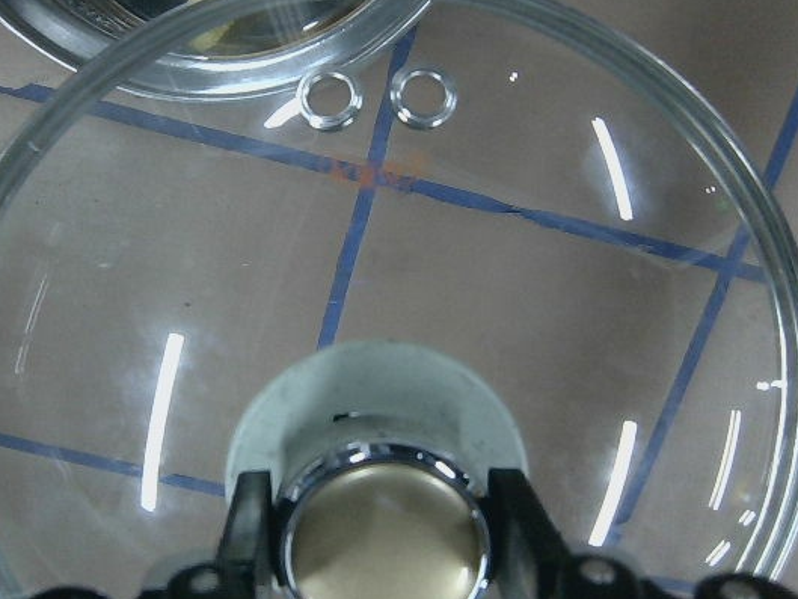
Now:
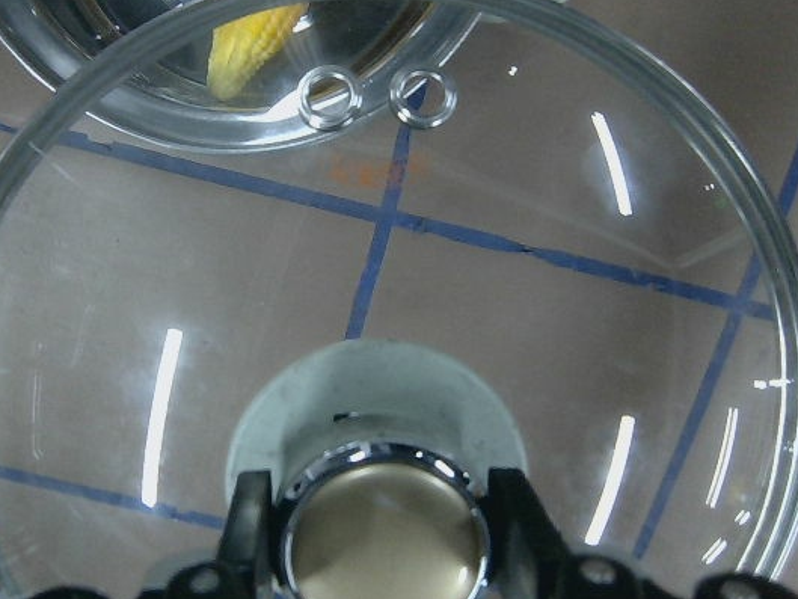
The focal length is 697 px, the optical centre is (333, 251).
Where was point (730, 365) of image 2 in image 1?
[720, 328]
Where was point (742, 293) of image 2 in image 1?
[733, 255]
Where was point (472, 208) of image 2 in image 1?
[459, 168]
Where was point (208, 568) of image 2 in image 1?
on the gripper
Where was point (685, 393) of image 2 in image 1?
[674, 356]
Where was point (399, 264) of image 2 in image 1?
[383, 225]
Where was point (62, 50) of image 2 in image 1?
out of view
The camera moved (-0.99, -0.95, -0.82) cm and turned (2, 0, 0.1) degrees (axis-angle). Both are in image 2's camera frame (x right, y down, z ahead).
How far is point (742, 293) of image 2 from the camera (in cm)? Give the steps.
Same point in image 1: (733, 255)
Lens distortion: small
With the camera's turn undone = (733, 255) rotated by (-2, 0, -0.1) degrees = (733, 279)
Disparity in y = 279 - 293 = -14 px
Pixels from centre = 279 - 251 = 28 px
Depth = (focal length * move down - pixels from centre * move ahead) / disparity = (697 * (-0.95) - 28 * (-0.82)) / (-14) = (-662.15 - (-22.96)) / (-14) = -639.19 / (-14) = 45.7 cm
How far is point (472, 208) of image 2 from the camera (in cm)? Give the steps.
Same point in image 1: (459, 168)
Lens distortion: small
With the camera's turn undone = (459, 168) rotated by (-2, 0, -0.1) degrees = (458, 192)
Disparity in y = 192 - 208 = -16 px
Pixels from centre = 192 - 251 = -59 px
Depth = (focal length * move down - pixels from centre * move ahead) / disparity = (697 * (-0.95) - (-59) * (-0.82)) / (-16) = (-662.15 - 48.38) / (-16) = -710.53 / (-16) = 44.4 cm
